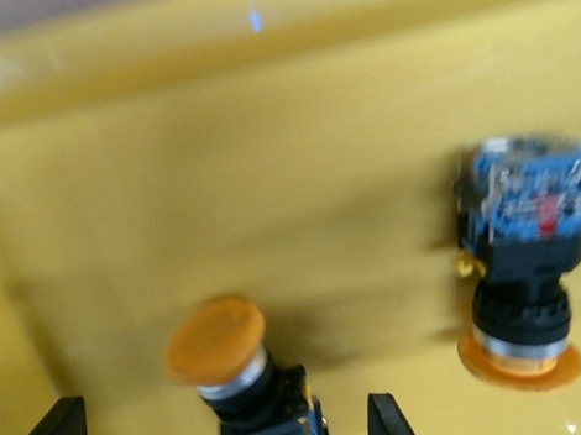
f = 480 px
The yellow-capped button at pixel (254, 405) and the tray at pixel (109, 68): which one is nearer to the camera?

Should be the tray.

which one is more distant the spot at (323, 53) or the spot at (569, 413)

The spot at (569, 413), by depth.

What's the distance from my viewpoint to the spot at (155, 224)?

That's 16.8 cm.

please estimate depth for the spot at (351, 183)

16.4 cm or so.

How far back from the lens is the spot at (68, 77)?

The depth is 12.8 cm.

Can you tell how far the spot at (257, 235) is from the camera?

Maybe 17.1 cm.

What's the distance from my viewpoint to the spot at (29, 244)?

Maybe 17.0 cm.

